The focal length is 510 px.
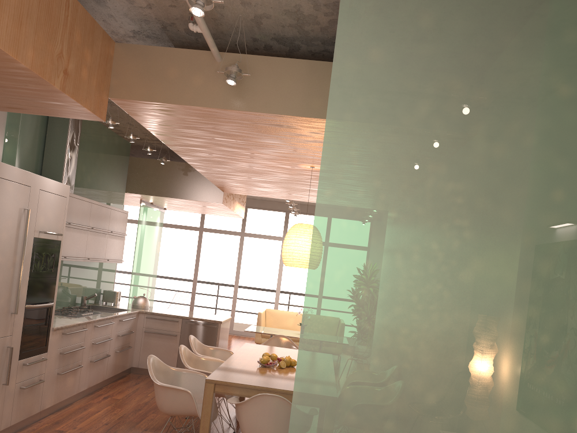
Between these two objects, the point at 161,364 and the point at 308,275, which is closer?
the point at 308,275

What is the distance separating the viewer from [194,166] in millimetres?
6033

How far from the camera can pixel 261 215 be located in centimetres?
1234

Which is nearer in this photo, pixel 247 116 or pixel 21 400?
pixel 247 116

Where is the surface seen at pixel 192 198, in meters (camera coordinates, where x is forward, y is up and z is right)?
(7.98, 0.28, -1.50)

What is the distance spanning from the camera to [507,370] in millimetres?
2337

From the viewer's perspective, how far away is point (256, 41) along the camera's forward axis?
3.96m

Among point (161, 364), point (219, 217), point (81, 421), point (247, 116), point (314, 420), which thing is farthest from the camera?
point (219, 217)

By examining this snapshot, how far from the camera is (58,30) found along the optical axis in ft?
9.94

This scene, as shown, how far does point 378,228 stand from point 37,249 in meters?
3.35

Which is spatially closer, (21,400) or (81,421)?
(21,400)

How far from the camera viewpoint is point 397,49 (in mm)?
2544

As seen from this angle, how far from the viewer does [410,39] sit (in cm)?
254

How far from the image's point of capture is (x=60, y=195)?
15.7ft

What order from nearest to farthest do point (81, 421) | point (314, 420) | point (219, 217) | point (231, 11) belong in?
point (314, 420)
point (231, 11)
point (81, 421)
point (219, 217)

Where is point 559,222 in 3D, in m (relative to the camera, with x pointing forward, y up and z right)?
(2.40, -0.03, 1.27)

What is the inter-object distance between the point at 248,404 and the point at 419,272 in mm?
1784

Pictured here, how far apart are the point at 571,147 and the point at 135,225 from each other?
37.1ft

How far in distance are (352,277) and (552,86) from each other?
130 centimetres

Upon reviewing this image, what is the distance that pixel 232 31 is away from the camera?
3.84 m

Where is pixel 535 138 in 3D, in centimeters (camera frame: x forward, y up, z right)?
(245, 36, 116)

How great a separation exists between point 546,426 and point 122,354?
559cm

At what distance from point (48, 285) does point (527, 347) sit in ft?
13.5
